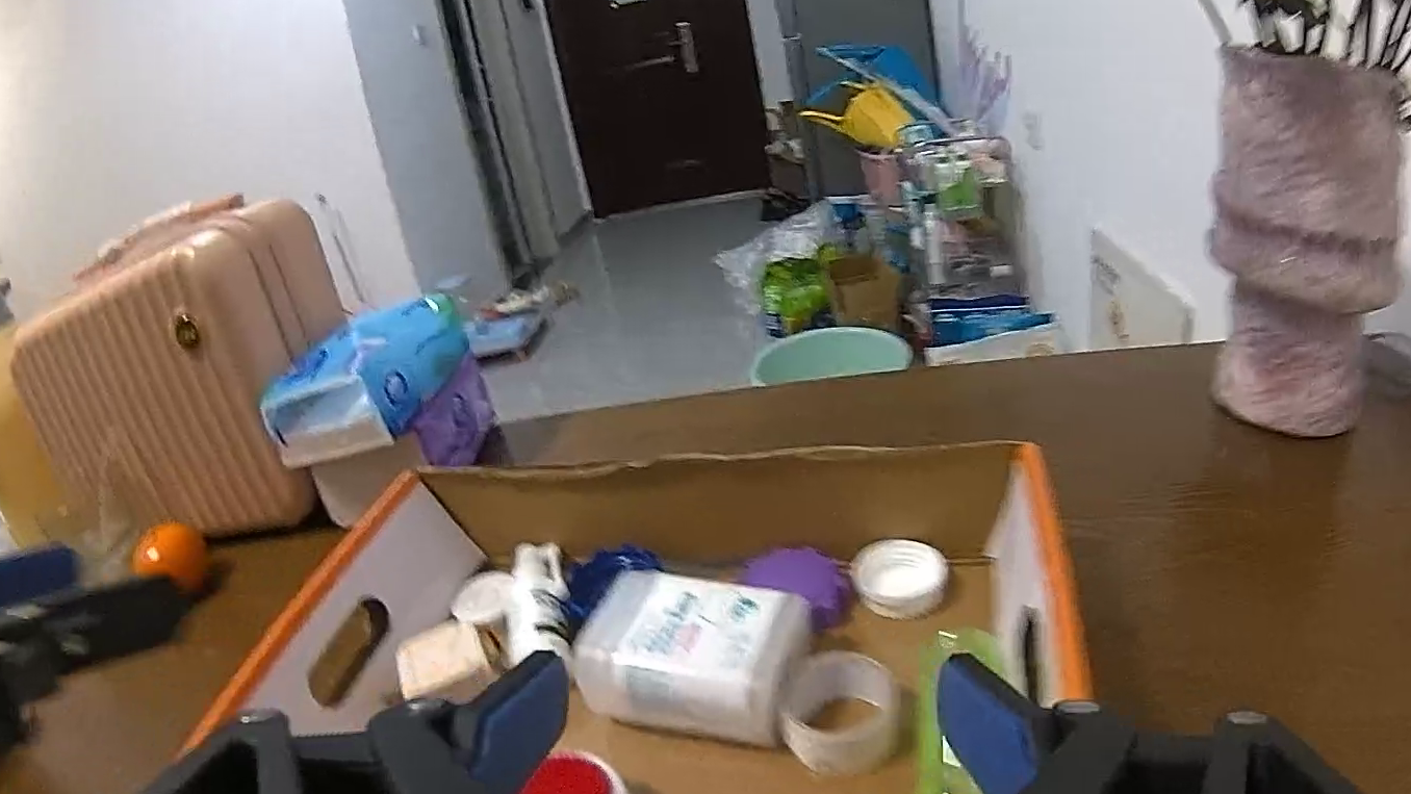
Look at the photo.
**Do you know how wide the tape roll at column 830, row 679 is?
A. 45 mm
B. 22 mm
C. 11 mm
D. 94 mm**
A

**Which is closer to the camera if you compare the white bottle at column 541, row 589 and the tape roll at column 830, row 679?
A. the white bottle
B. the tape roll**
B

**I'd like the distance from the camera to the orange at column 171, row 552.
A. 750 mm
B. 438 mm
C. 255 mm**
B

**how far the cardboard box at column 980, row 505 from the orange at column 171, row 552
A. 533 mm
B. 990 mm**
A

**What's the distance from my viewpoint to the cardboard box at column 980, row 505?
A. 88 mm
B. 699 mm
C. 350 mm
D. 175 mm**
C

